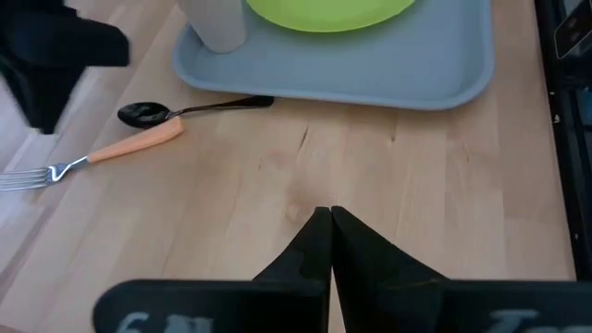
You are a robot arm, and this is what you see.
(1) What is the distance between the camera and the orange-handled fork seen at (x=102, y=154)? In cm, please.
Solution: It's 32.4 cm away.
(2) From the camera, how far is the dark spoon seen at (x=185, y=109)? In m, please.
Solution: Somewhere near 0.340 m.
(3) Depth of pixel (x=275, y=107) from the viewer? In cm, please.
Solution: Looks like 33.5 cm.
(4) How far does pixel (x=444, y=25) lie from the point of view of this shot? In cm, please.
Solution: Around 36.2 cm.
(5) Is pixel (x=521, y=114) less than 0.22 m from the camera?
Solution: nope
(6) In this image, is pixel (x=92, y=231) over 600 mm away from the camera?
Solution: nope
